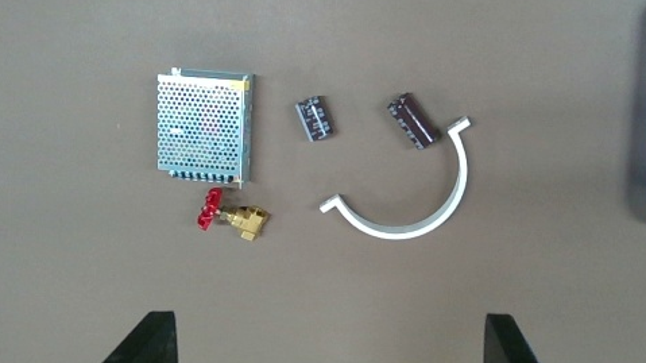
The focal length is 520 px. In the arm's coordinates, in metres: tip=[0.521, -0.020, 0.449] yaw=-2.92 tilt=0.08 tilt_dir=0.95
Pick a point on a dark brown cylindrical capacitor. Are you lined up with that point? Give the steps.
Dark brown cylindrical capacitor: at (405, 108)
Spot straight below the gripper: (378, 142)
Offset right in the picture ≈ 0.032 m
Offset up in the picture ≈ 0.041 m
Picture right, in the arm's axes = (cos(yaw), sin(yaw)) = (cos(-2.92), sin(-2.92)) = (-0.976, -0.220)
Picture up, in the arm's axes = (-sin(yaw), cos(yaw)) = (0.220, -0.976)
Move = offset right × picture right + offset up × picture up = 0.032 × (-0.976, -0.220) + 0.041 × (0.220, -0.976) = (-0.022, -0.047) m
Goal = tip + move = (0.521, -0.020) + (-0.022, -0.047) = (0.499, -0.067) m
Length of the move = √((-0.022)² + (-0.047)²) = 0.052 m
Lined up (within 0.02 m)? 0.052 ≥ 0.02, so no
